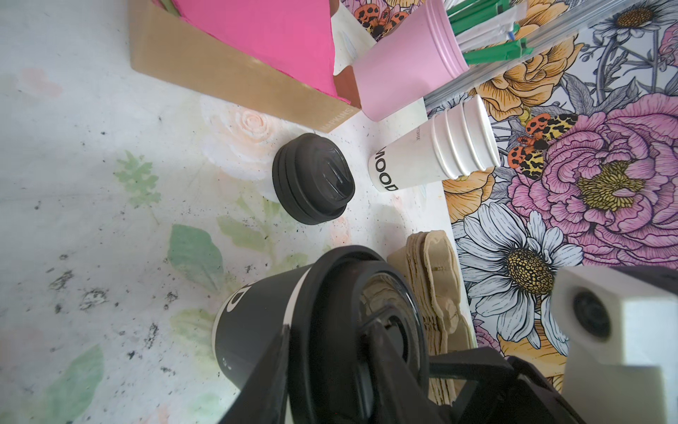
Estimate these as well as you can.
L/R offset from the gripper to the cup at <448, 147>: 0.142 metres right
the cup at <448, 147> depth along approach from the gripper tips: 0.225 metres
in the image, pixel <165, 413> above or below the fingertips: below
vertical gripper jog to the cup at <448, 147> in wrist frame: 0.016 metres up
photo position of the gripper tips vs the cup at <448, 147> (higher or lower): lower
